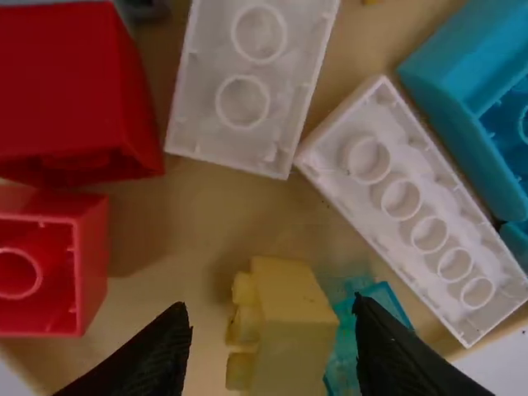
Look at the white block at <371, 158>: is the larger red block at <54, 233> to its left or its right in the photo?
left
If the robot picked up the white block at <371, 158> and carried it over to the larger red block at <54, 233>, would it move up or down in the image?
down
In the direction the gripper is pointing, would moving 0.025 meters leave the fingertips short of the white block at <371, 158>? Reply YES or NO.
NO.
